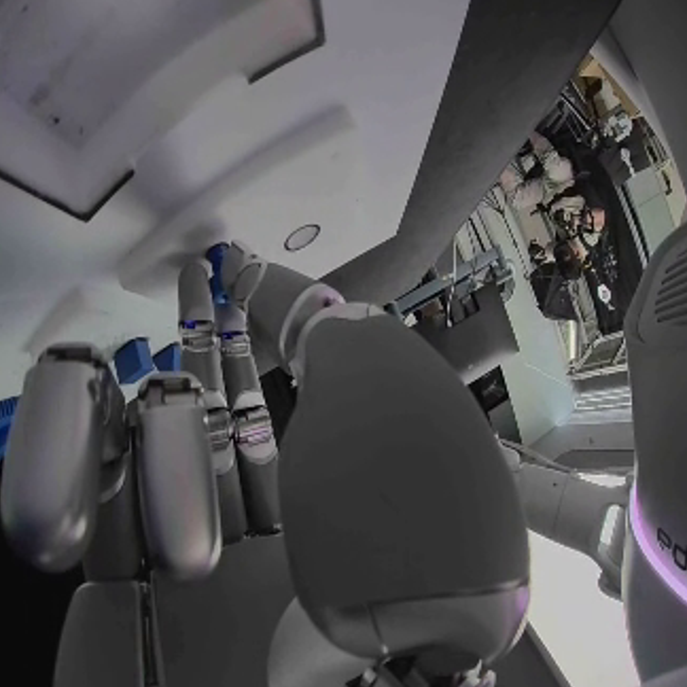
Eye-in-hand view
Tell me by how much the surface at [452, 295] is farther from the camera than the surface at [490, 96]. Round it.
132 centimeters
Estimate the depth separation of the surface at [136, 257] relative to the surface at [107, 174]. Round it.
5 centimeters
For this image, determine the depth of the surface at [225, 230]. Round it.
11 centimeters
